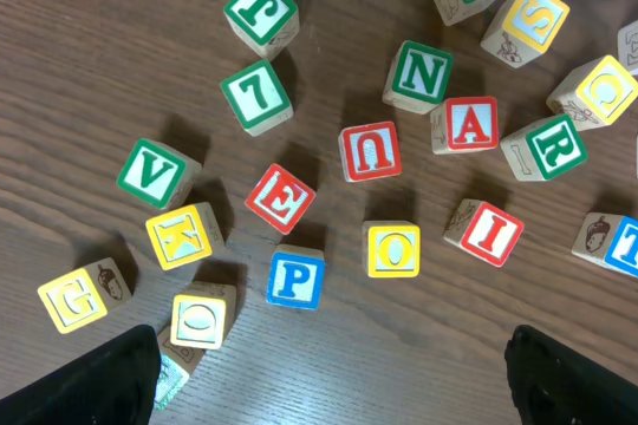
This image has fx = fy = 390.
Which side of the green-topped cube at x=252, y=89 are the jaws on in the picture, left or right? Right
The yellow cube at x=183, y=230 stays put; if you carried the yellow-topped end cube at x=391, y=236 there, would you move it right or left across the image? Left
Vertically in the frame, which direction is the green-topped cube at x=252, y=89 from the yellow cube at x=183, y=230: down or up? Up
